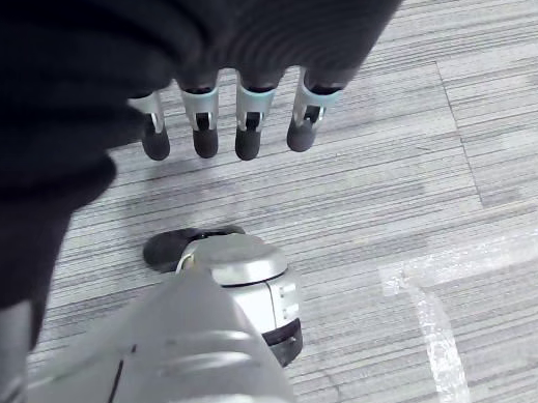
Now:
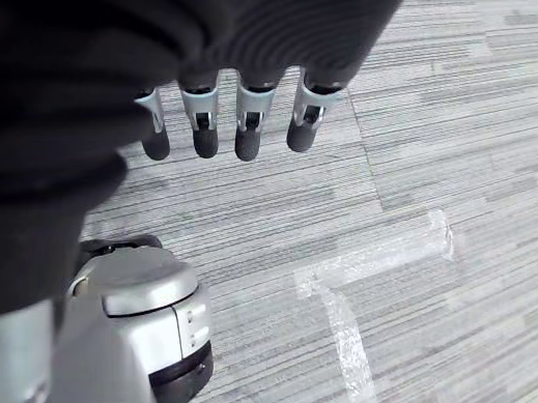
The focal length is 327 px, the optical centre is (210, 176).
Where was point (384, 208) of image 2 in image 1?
[484, 204]
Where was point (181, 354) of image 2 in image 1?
[275, 324]
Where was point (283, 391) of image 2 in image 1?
[368, 386]
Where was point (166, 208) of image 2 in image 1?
[249, 201]
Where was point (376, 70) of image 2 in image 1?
[473, 54]
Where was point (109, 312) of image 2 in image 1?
[215, 281]
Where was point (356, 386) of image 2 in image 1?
[448, 391]
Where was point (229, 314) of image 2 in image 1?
[311, 305]
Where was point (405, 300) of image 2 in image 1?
[509, 305]
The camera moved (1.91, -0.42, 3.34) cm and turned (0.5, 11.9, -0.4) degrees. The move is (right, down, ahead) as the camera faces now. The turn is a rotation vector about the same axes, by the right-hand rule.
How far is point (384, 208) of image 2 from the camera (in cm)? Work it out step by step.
Same point in image 1: (484, 204)
Lens distortion: small
With the camera's turn undone = (484, 204) rotated by (-0.5, -11.9, 0.4) degrees = (384, 204)
Disparity in y = 204 - 208 = -4 px, too small to triangulate
Estimated depth: about 66.6 cm
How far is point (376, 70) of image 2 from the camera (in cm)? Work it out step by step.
Same point in image 1: (473, 54)
Lens distortion: small
With the camera's turn undone = (473, 54) rotated by (-0.5, -11.9, 0.4) degrees = (376, 74)
Disparity in y = 74 - 70 = 4 px, too small to triangulate
Estimated depth: about 72.3 cm
